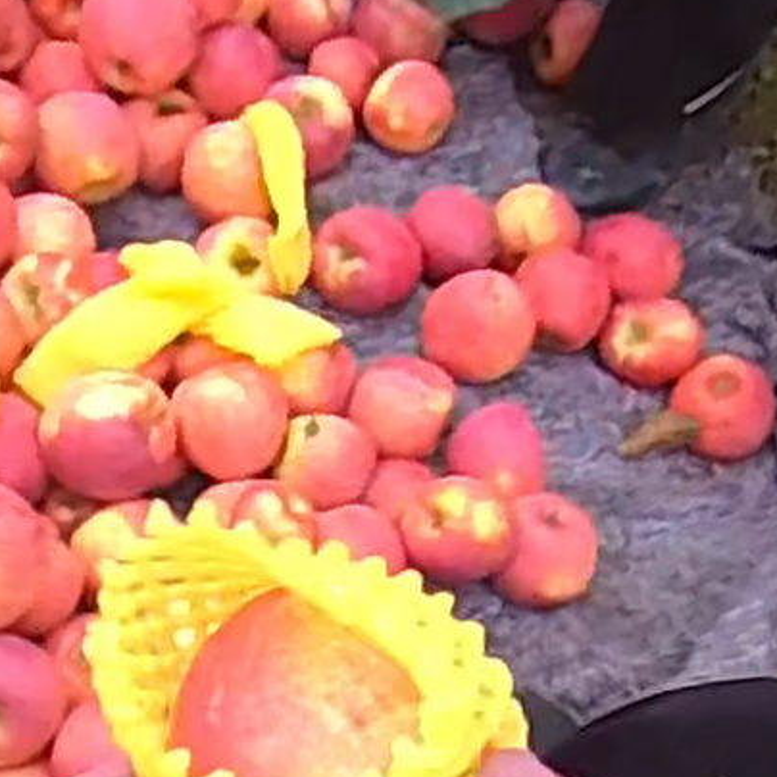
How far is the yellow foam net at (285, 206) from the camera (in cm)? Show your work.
Edges: (263, 100), (294, 295)
Actual size ≈ 14.6 cm
Size in pixels = sqrt((294 - 263)^2 + (295 - 100)^2) = 197 px
Focal length ≈ 1370 px
Distance from the camera = focal length * actual size / size in pixels = 1370 * 14.6 / 197 = 101.5 cm
